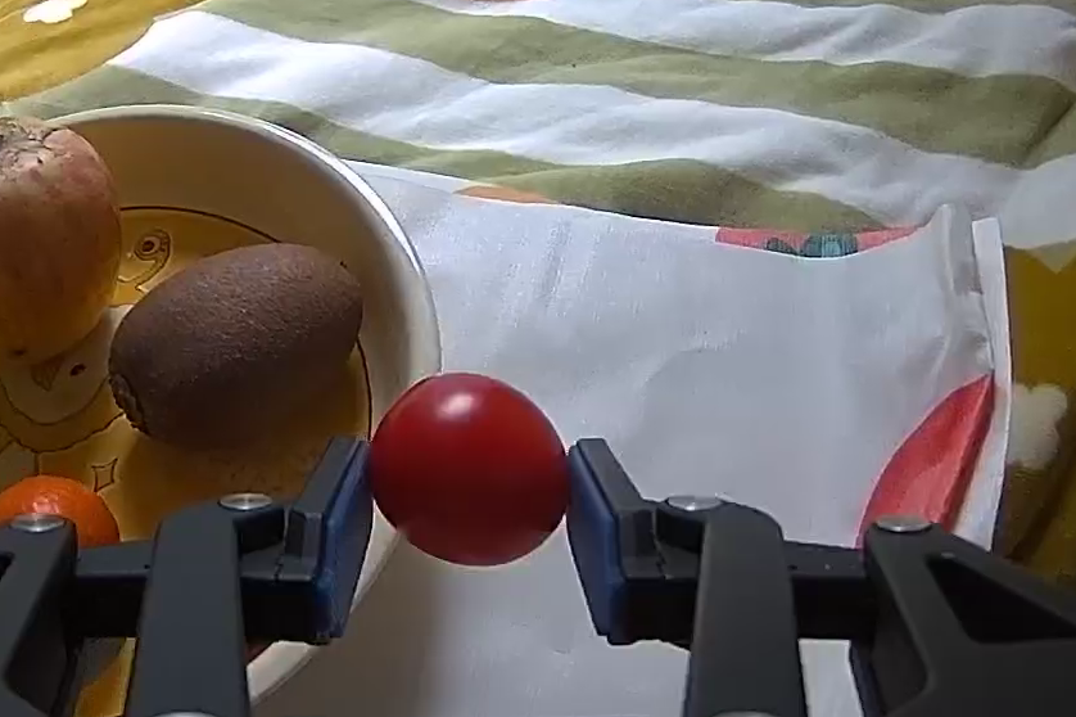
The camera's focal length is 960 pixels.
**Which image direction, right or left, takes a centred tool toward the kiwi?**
left

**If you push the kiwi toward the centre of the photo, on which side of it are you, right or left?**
left

